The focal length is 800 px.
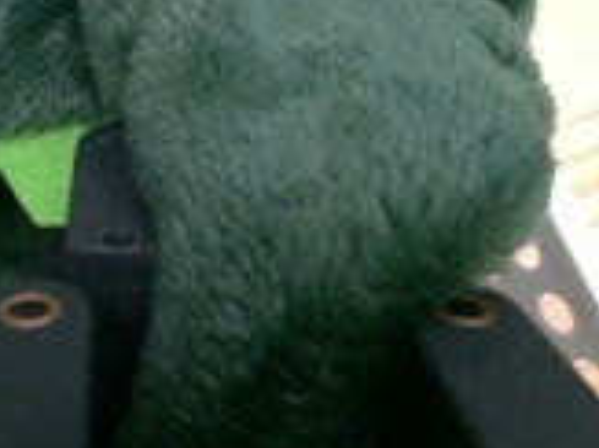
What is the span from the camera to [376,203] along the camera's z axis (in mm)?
79

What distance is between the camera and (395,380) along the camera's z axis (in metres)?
0.084

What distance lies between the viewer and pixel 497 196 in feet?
0.276

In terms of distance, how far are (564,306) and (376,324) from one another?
10.8 centimetres

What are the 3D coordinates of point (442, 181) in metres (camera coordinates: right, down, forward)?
(0.013, -0.004, 0.081)

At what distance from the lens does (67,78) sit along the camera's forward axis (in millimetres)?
102

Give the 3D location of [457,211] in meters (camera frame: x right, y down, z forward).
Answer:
(0.014, -0.001, 0.081)

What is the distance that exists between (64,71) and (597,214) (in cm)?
19.5

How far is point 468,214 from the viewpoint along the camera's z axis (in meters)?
0.082

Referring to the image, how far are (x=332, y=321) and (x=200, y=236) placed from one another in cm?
1.5

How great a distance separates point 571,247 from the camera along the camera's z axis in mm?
169

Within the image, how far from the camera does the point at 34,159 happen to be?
0.099 m

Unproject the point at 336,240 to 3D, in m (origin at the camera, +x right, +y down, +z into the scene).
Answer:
(0.003, 0.001, 0.078)

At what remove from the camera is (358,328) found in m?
0.079

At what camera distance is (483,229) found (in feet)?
0.275

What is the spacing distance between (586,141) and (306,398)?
0.205 metres
